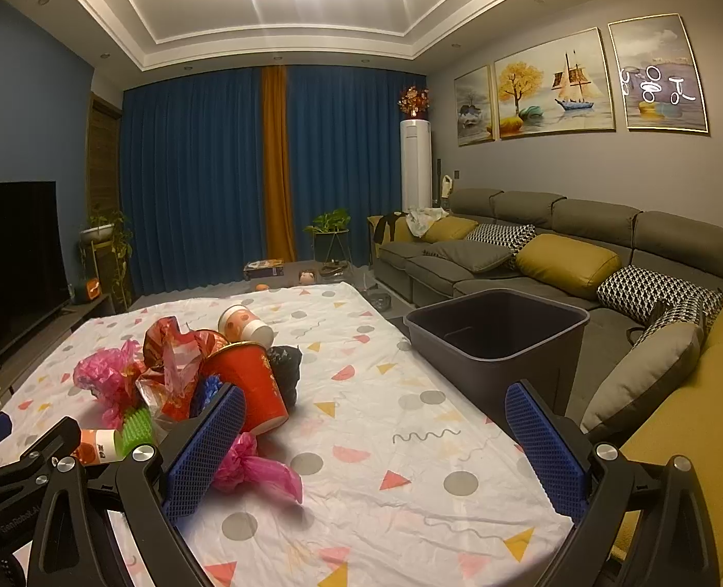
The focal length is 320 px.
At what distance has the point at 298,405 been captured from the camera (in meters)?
0.37

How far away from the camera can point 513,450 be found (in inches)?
10.49

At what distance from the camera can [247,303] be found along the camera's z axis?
2.405 feet

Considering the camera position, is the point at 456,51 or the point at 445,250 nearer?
the point at 445,250

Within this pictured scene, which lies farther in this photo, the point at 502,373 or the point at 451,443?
the point at 502,373

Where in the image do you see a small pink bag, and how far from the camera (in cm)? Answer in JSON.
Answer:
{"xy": [257, 467], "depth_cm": 23.3}

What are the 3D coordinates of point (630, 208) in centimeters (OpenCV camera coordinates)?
(154.5, -50.5, 130.0)

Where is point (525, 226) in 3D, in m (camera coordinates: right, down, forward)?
(1.140, -0.476, 1.984)

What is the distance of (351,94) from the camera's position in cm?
314.3

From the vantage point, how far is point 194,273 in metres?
3.16

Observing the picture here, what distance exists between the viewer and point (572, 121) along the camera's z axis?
5.352ft

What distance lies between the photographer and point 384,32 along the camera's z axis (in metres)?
2.48

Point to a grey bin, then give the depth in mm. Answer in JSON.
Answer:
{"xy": [499, 343], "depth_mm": 574}

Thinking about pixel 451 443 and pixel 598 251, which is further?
pixel 598 251

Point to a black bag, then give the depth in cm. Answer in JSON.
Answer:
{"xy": [285, 369], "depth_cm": 34.4}

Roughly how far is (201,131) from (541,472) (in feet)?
12.14

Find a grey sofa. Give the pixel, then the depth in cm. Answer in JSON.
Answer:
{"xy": [594, 221], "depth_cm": 149.2}

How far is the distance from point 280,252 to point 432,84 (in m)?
2.72

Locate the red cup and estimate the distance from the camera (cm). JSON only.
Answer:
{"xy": [252, 379], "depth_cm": 28.5}

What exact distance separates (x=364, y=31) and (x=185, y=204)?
2607 mm

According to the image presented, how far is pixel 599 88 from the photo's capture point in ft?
4.29

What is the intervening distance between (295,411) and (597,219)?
193.8cm
